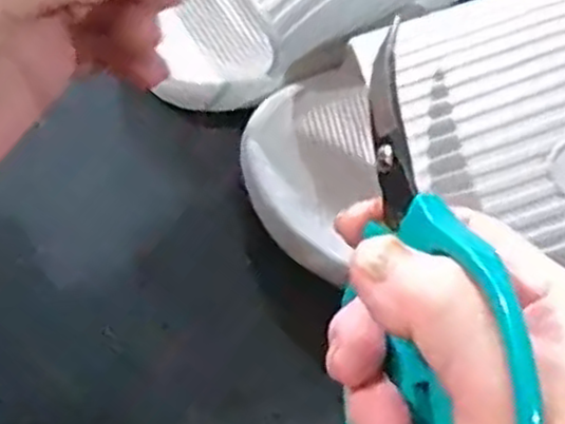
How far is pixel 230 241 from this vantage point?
30.7cm

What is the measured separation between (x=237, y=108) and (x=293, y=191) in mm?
49

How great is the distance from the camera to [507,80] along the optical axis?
0.268 metres

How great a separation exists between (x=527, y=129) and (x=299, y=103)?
3.63 inches

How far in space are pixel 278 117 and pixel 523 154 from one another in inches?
3.80

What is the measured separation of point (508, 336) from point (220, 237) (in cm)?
13.9

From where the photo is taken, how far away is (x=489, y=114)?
268mm

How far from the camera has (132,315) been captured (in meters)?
0.297

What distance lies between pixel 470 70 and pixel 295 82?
2.98 inches

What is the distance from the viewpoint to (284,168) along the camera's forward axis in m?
0.303

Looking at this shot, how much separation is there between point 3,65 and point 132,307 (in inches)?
4.26

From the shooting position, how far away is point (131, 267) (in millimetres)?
302

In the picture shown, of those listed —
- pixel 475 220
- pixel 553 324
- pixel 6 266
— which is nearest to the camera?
pixel 553 324

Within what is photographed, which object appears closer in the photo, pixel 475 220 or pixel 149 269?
pixel 475 220

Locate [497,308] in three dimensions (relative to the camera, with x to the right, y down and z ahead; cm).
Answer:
(5.3, 2.3, 19.7)

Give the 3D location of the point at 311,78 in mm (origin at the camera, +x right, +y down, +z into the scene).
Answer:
(12, -55, 323)

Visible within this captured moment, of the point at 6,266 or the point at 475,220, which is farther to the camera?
the point at 6,266

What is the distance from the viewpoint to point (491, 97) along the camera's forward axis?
0.268m

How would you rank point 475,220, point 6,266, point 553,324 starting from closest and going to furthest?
point 553,324 → point 475,220 → point 6,266

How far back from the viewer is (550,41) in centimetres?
26.4

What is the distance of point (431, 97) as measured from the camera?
27.6cm

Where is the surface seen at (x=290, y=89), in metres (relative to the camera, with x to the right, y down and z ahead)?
(0.003, -0.050, 0.317)
